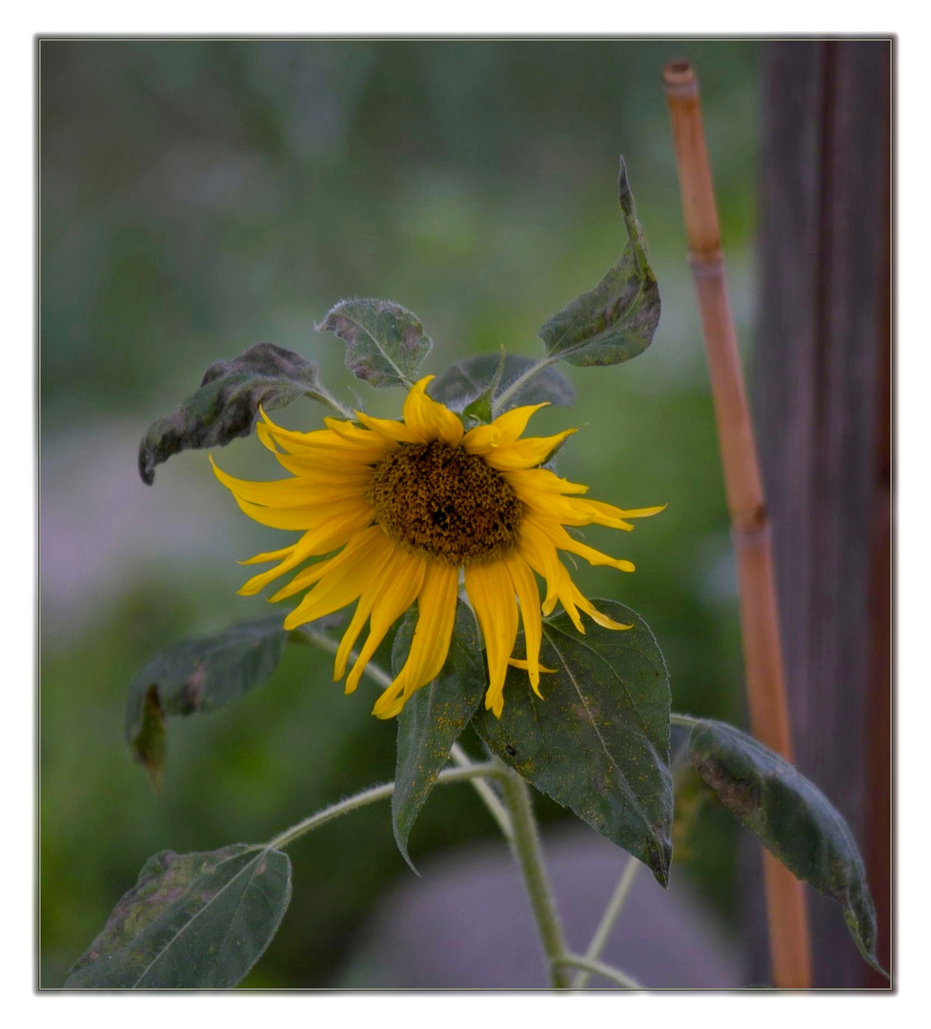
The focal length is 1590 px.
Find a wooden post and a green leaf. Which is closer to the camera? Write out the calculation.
Wooden post: at (832, 435), depth ~ 74.8 cm
Green leaf: at (596, 732), depth ~ 49.4 cm
Compare the depths: 49.4 < 74.8
Answer: green leaf
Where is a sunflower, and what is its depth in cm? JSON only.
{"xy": [427, 533], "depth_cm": 52.0}
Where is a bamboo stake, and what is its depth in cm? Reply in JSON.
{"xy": [741, 507], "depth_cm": 60.0}
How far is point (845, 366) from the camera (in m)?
0.729
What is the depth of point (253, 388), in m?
0.495
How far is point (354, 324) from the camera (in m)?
0.513
